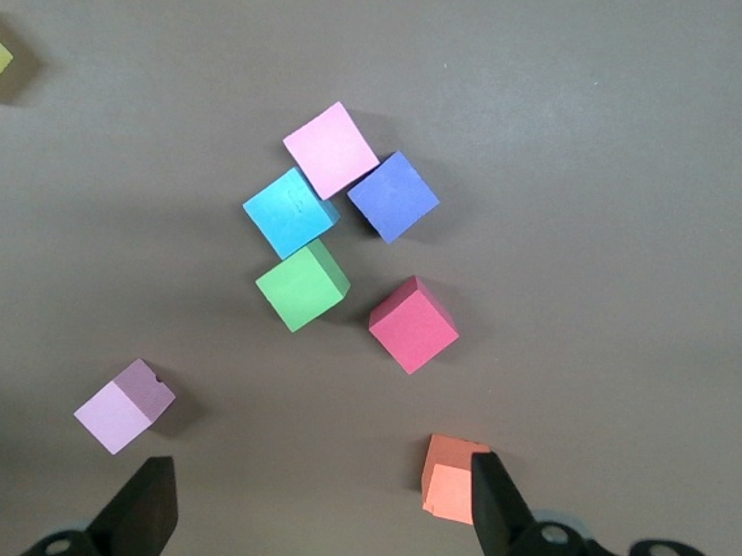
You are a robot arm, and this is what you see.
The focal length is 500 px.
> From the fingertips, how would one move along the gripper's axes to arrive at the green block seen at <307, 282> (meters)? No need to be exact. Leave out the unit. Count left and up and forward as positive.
[0.03, 0.02, 0.30]
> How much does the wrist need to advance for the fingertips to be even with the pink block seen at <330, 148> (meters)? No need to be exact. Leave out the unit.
0.29
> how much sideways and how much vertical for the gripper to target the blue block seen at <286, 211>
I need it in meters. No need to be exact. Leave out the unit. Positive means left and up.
[0.05, 0.09]
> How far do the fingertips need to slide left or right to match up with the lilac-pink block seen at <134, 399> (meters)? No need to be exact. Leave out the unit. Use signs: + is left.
0.21
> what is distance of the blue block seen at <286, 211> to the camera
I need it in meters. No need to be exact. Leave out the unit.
0.45
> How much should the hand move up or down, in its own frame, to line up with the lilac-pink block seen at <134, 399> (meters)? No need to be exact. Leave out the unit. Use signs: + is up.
-0.10
